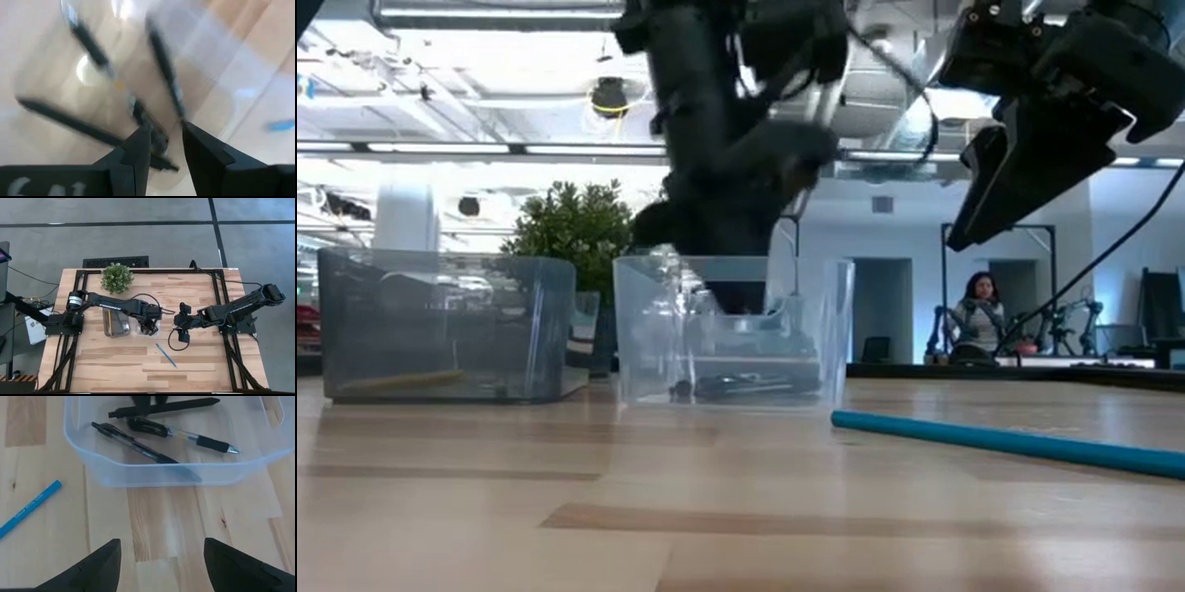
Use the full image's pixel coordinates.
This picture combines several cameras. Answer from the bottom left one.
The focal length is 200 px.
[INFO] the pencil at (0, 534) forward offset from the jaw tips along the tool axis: 0.082 m
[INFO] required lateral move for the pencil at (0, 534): left
